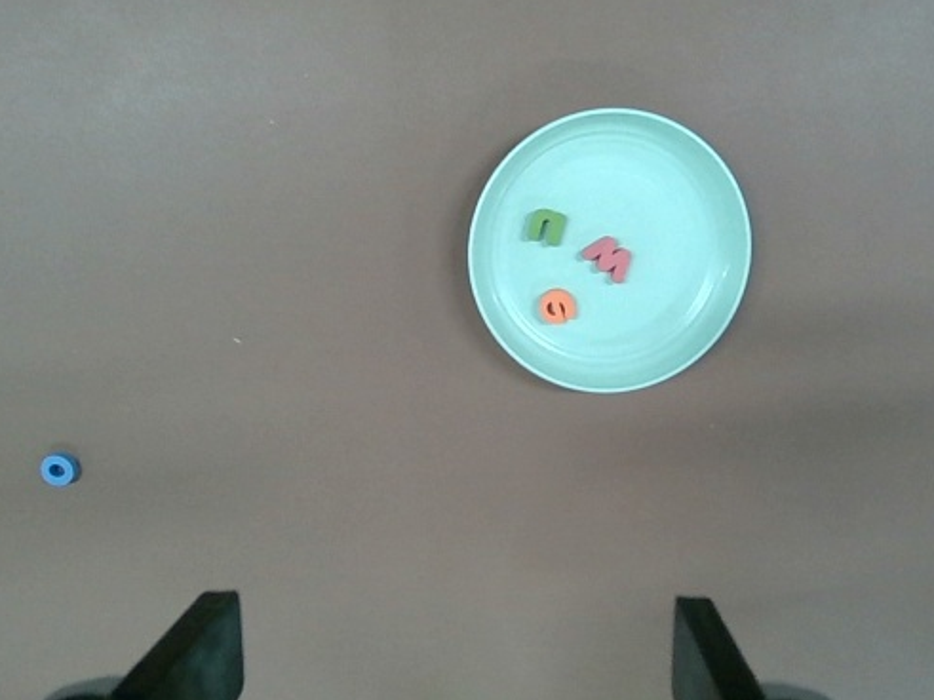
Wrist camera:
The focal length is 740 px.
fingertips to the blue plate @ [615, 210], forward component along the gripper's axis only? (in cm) 37.7 centimetres
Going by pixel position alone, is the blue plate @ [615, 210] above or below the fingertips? above
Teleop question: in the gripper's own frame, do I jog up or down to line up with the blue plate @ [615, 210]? up
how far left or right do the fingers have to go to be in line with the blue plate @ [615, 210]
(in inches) 3.4 inches to the right
